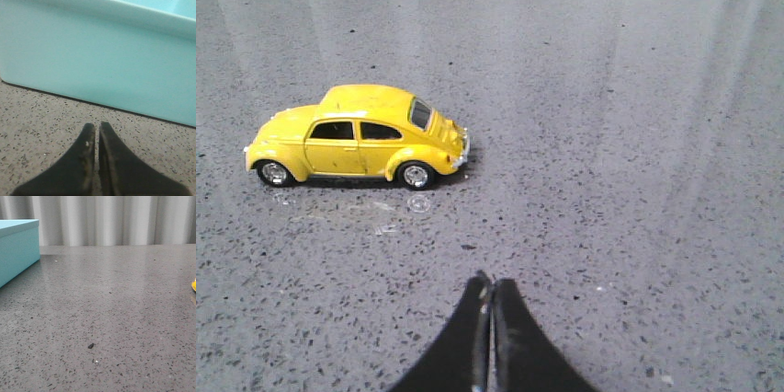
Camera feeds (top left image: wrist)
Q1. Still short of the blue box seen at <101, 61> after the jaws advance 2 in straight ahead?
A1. yep

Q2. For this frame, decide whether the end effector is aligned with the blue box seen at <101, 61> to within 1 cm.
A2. nope

